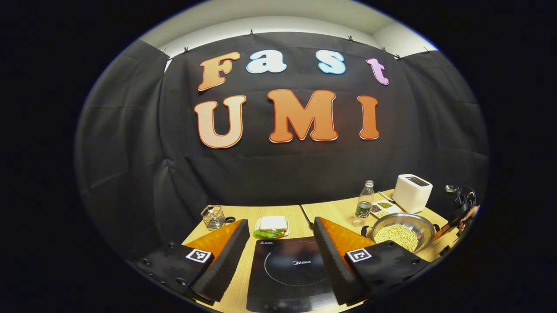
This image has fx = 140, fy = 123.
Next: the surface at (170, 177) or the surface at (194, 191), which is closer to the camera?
The surface at (170, 177).

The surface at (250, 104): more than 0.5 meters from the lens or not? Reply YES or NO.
YES.

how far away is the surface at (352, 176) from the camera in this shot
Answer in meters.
Approx. 0.808 meters.

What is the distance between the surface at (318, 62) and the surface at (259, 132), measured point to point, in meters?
Approx. 0.676 meters.

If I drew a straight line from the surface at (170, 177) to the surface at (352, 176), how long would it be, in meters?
Approx. 1.169 meters.

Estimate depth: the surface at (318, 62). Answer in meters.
Approx. 0.691 meters.

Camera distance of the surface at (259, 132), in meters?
Approx. 0.742 meters.

